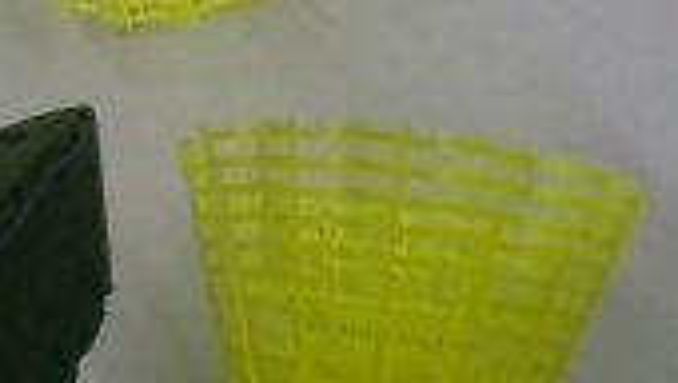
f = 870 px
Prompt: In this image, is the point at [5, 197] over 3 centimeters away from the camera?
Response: Yes.

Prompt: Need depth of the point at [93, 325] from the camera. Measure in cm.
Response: 9.3

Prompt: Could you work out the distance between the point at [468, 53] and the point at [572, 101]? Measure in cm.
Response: 2.2

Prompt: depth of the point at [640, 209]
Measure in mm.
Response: 158

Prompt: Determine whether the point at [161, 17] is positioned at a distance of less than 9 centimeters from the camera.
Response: No.

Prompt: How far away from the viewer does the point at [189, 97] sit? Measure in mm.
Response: 159

